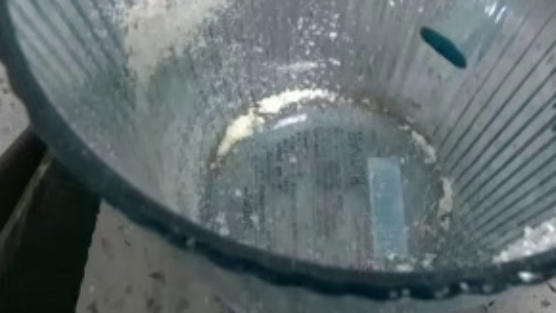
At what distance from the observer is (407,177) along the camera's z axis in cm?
16.0

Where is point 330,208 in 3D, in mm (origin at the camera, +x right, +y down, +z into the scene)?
(14, 13, 159)

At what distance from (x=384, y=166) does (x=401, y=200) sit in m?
0.010

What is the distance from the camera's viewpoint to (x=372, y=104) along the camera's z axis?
0.544 ft

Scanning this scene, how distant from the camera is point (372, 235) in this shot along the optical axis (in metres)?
0.155

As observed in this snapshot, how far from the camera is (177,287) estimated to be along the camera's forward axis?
15.9 cm

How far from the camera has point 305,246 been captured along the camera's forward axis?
0.156 m

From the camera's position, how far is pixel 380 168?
162 millimetres

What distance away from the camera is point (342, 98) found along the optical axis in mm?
167

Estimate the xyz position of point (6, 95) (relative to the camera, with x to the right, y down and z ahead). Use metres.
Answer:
(-0.079, -0.018, 0.181)

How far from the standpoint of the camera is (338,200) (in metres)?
0.160

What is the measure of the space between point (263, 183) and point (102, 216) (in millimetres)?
44

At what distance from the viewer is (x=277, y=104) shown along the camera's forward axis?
0.166 m

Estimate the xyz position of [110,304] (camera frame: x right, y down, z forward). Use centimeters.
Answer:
(-4.2, 3.7, 15.7)
